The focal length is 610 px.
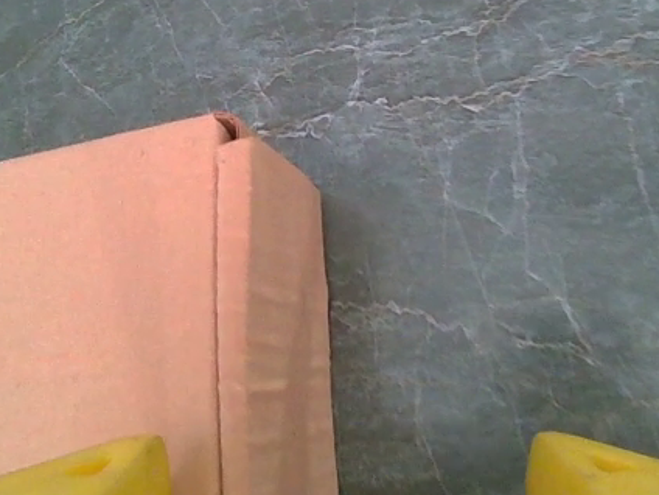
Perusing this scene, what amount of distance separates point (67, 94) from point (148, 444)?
0.427 ft

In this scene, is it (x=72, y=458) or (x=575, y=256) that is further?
(x=575, y=256)

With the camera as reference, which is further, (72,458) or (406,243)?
(406,243)

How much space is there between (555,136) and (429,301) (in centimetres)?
4.5

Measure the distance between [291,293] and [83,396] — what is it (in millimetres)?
42

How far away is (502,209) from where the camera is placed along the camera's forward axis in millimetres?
132

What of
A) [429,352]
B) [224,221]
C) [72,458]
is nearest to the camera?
[72,458]

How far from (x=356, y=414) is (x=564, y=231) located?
0.197 feet

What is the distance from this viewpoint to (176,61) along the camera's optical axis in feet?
0.559

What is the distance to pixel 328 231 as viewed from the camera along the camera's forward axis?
5.72 inches

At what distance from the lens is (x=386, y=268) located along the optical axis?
13.9 centimetres

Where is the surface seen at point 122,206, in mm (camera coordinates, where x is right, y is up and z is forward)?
(-39, 8, 116)

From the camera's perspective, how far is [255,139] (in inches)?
4.42

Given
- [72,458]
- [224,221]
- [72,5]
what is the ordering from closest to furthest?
[72,458]
[224,221]
[72,5]

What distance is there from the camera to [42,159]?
126mm

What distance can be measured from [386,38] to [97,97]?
0.087 m

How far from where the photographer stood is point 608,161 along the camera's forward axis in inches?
4.98

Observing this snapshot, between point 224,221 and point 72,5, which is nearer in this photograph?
point 224,221

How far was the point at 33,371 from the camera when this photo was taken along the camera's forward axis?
0.381 ft

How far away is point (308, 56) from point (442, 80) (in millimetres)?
36

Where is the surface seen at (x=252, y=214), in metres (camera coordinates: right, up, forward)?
(-0.014, 0.006, 0.108)

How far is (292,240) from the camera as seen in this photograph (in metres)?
0.125

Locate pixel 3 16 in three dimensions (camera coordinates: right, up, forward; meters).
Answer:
(-0.106, 0.075, 0.198)
